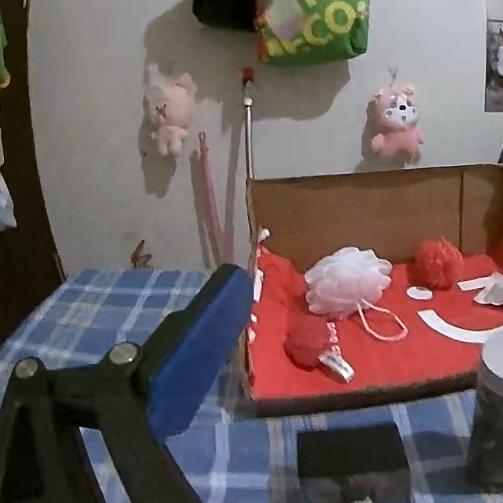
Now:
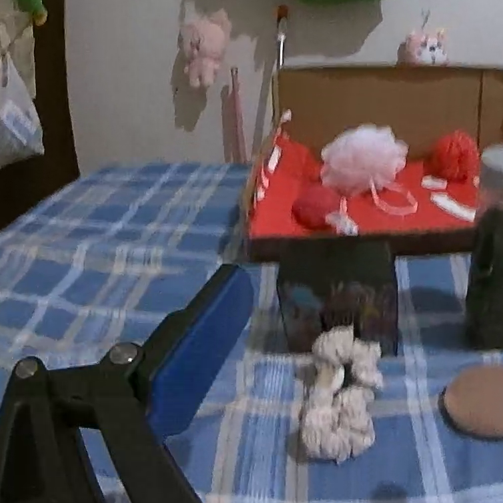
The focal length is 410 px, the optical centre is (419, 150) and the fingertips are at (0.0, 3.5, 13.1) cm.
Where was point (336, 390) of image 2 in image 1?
out of view
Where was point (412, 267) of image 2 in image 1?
[411, 411]
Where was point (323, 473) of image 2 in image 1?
out of view
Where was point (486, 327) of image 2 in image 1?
[488, 478]
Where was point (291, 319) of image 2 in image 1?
[314, 496]
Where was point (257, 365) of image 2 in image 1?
out of view
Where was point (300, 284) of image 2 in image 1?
[320, 477]
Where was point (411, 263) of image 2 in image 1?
[409, 408]
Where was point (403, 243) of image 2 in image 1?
[401, 394]
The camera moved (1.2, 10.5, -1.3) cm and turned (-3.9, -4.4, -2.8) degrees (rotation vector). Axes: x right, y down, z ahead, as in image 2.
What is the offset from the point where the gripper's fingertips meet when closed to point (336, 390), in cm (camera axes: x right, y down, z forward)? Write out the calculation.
Match in image 1: out of view, so can't triangulate
Depth ≈ 19.7 cm
Right of the camera ≈ -4.6 cm
Down from the camera ≈ 13.4 cm
Offset = (right, down, depth) − fingertips = (-4.6, 13.4, 19.7) − (0.0, 3.5, 13.1) = (-4.6, 9.9, 6.6) cm
Between the fingers? no
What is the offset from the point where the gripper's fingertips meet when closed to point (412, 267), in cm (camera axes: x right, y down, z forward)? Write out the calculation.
Match in image 1: (411, 411)
Lens distortion: too large to triangulate
Depth ≈ 32.0 cm
Right of the camera ≈ -0.6 cm
Down from the camera ≈ 9.4 cm
Offset = (right, down, depth) − fingertips = (-0.6, 9.4, 32.0) − (0.0, 3.5, 13.1) = (-0.6, 5.9, 18.9) cm
Between the fingers? no
